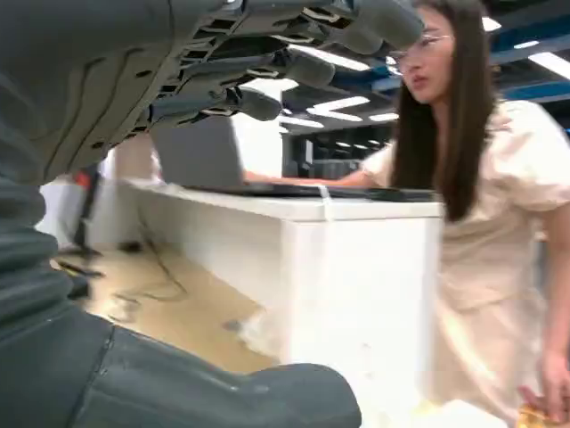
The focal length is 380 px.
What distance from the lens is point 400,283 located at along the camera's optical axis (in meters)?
0.353

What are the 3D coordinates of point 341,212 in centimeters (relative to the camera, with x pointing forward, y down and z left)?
(31.5, -0.1, -4.8)

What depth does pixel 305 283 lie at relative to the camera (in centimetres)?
29.7

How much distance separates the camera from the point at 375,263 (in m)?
0.336

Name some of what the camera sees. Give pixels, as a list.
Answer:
- card (533, 415)

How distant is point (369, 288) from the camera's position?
33.3 centimetres

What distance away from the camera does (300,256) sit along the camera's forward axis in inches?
11.62

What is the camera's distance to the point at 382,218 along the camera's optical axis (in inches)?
13.40

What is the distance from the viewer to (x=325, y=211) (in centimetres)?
30.7

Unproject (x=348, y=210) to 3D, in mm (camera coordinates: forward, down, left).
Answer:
(319, -3, -54)

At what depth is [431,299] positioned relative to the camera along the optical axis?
37.8 cm
